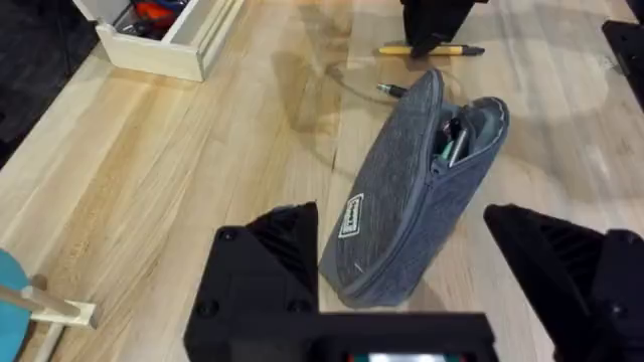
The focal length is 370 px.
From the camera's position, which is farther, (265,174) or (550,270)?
(265,174)

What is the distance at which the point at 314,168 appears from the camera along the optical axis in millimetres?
377

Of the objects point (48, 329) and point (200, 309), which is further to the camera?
point (48, 329)

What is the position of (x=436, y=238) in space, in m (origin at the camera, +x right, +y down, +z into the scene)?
(0.089, 0.041, 0.280)

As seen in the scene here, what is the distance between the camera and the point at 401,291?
0.942 feet

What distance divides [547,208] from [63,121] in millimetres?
510

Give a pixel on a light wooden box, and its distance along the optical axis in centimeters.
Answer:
(172, 40), 41.3 centimeters

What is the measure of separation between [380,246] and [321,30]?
36.3cm

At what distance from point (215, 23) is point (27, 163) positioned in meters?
0.271

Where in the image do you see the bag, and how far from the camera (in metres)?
(403, 201), 0.253 metres

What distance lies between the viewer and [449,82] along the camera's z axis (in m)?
0.466

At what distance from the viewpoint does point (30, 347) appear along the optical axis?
267 millimetres

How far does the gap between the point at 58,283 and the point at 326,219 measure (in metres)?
0.228

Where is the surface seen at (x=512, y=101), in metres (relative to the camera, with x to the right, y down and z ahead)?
(0.241, -0.104, 0.457)

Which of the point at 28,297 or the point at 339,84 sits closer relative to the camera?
the point at 28,297

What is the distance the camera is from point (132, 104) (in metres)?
0.408

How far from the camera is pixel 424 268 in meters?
0.291

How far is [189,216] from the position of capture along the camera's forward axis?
1.106 feet

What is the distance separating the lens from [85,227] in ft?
1.061
